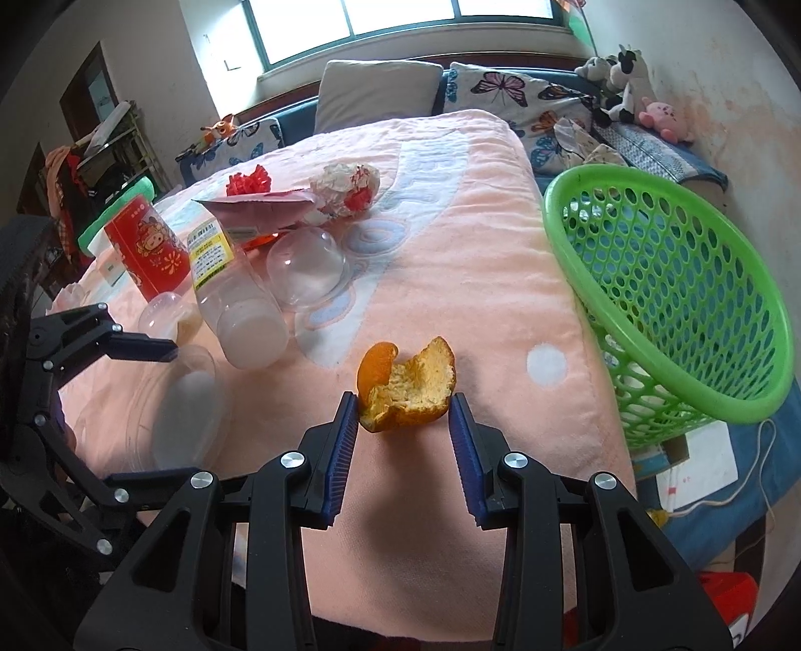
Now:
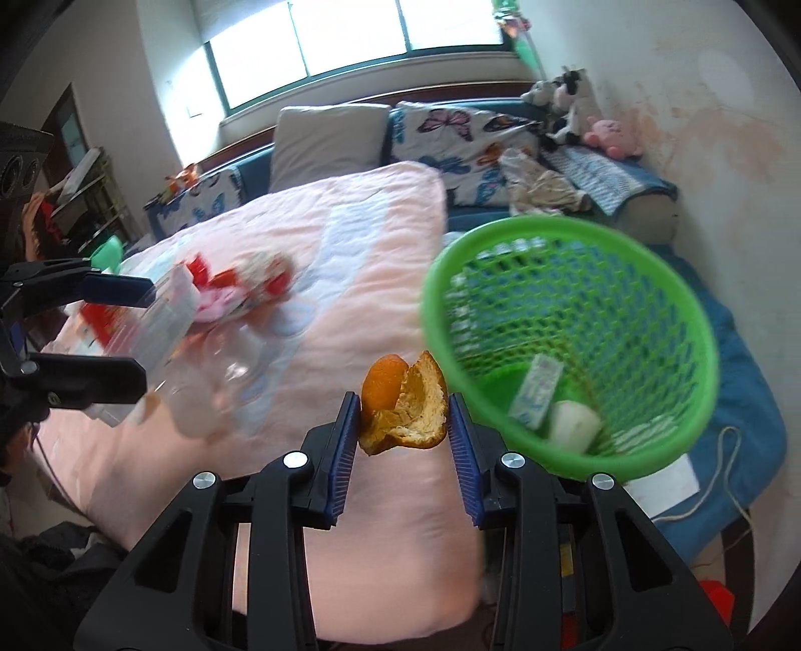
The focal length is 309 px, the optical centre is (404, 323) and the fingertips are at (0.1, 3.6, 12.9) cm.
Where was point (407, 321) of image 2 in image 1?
[528, 241]
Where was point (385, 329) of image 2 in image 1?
[502, 248]
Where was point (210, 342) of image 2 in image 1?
[276, 253]
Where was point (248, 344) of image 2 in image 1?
[326, 257]
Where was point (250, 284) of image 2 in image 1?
[329, 193]
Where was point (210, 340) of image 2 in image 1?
[274, 254]
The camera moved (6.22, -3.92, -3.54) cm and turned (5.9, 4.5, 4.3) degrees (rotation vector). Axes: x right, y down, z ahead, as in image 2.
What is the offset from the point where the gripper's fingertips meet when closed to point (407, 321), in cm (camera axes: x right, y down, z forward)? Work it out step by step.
Match in image 1: (528, 241)
Lens distortion: too large to triangulate
Estimated depth ≈ 24.2 cm
Right of the camera = (x - centre x) * depth / focal length = (407 - 404) * 24.2 / 309 = 0.2 cm
Down from the camera = (y - centre y) * depth / focal length = (321 - 323) * 24.2 / 309 = -0.2 cm
Offset = (right, down, depth) - fingertips = (0.2, -0.2, 24.2) - (0.1, 3.6, 12.9) = (0.1, -3.8, 11.3) cm
Between the fingers? no
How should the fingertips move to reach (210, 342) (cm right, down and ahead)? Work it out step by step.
Match in image 1: (276, 253)
Lens distortion: too large to triangulate
Estimated depth ≈ 23.1 cm
Right of the camera ≈ -17.0 cm
Down from the camera ≈ 1.7 cm
Offset = (right, down, depth) - fingertips = (-17.0, 1.7, 23.1) - (0.1, 3.6, 12.9) = (-17.1, -1.9, 10.2) cm
Between the fingers? no
